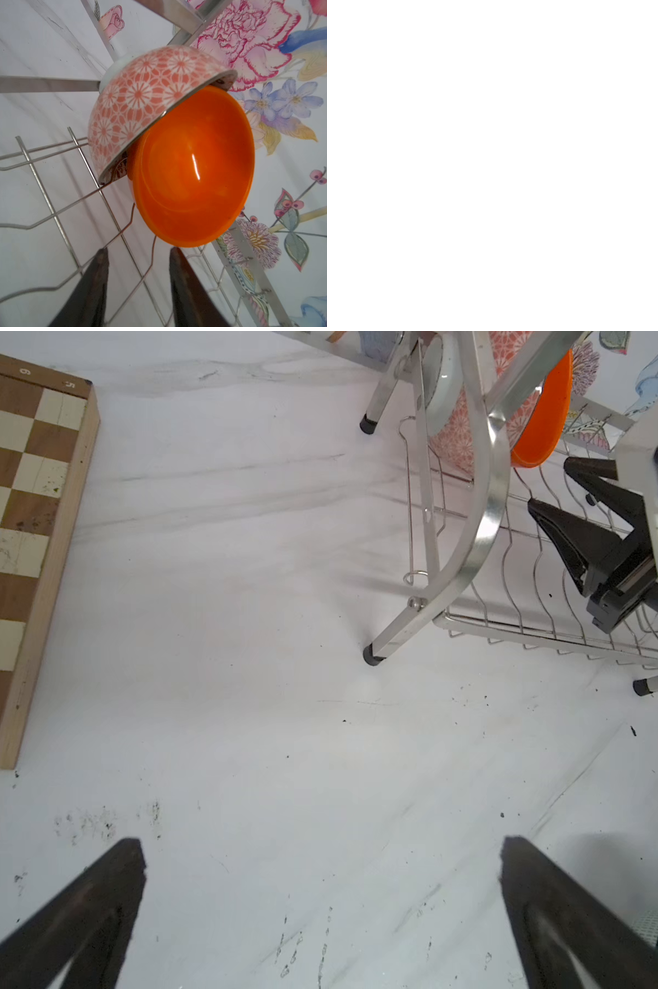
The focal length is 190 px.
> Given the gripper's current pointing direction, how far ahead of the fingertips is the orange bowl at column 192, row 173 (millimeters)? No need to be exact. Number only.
70
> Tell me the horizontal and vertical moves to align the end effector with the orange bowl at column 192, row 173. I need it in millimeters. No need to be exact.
right 44; up 6
